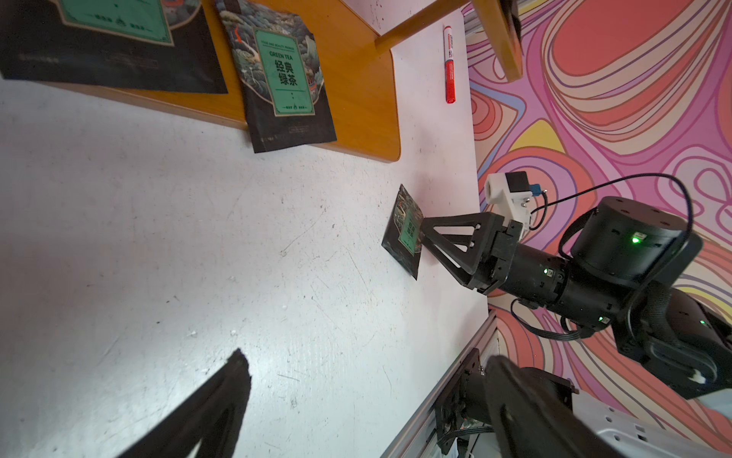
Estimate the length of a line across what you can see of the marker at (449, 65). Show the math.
Actual size ≈ 15.6 cm
Edge pixels: (448, 26), (450, 103)
Apparent size = √((450 - 448)² + (103 - 26)²) = 77 px
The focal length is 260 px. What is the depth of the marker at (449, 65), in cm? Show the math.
Distance = focal length · actual size / apparent size = 260 · 15.6 / 77 = 52.7 cm
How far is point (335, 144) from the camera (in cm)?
22.4
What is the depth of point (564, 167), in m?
0.584
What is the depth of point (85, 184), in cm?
11.1
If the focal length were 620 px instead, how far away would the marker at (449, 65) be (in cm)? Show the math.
Distance = focal length · actual size / apparent size = 620 · 15.6 / 77 = 125.6 cm
